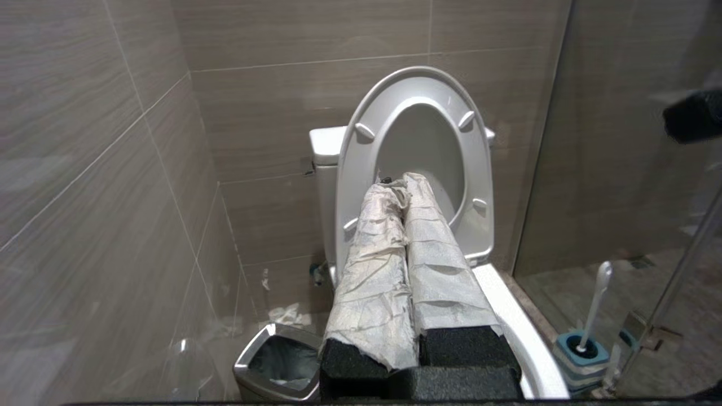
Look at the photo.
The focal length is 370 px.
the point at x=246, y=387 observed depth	842 mm
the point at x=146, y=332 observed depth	501 mm
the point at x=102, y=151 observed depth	453 mm
